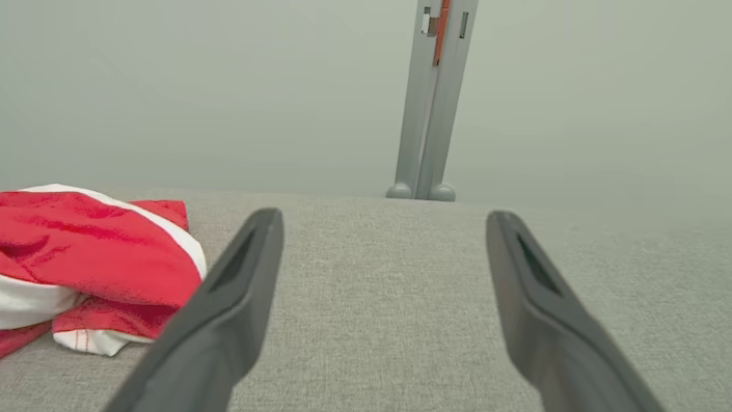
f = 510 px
Q: Tell me the distance from the viewpoint to pixel (96,98). Answer in a sentence.
A: Pixel (96,98) sits about 69.2 centimeters away.
Q: Tell me the distance from the viewpoint to pixel (60,80). Answer in a sentence.
A: Pixel (60,80) sits about 67.8 centimeters away.
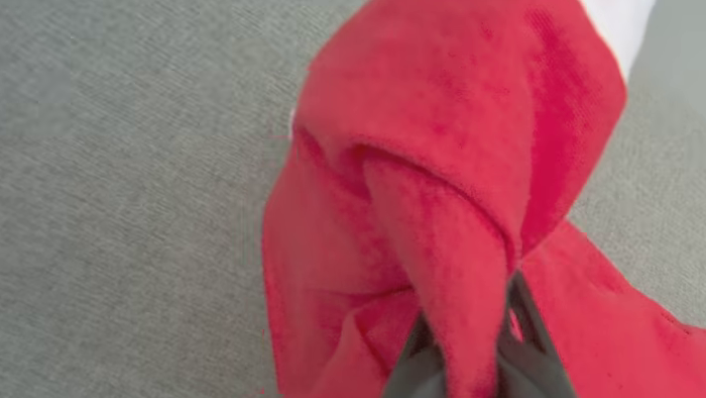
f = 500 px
Q: Tell me the distance from the viewpoint to pixel (48,156). Answer in a sentence.
A: Pixel (48,156) sits about 21.3 centimeters away.
Q: Tell me the distance from the viewpoint to pixel (68,208). Answer in a sentence.
A: Pixel (68,208) sits about 21.0 centimeters away.
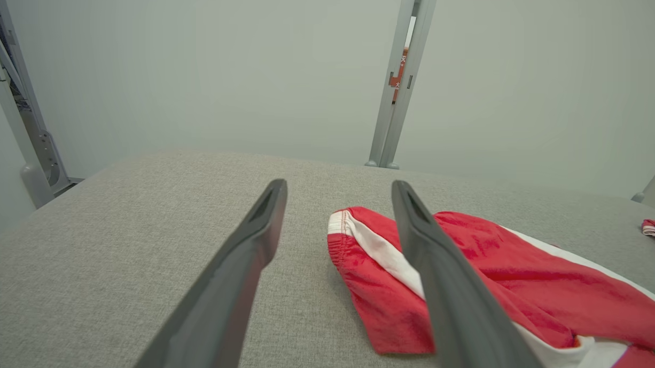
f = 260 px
Q: Tell me the distance from the viewpoint to pixel (538,199). Answer in a sentence.
A: Pixel (538,199) sits about 43.7 centimeters away.
Q: Tell me the distance from the viewpoint to pixel (301,359). Answer in a sentence.
A: Pixel (301,359) sits about 18.8 centimeters away.
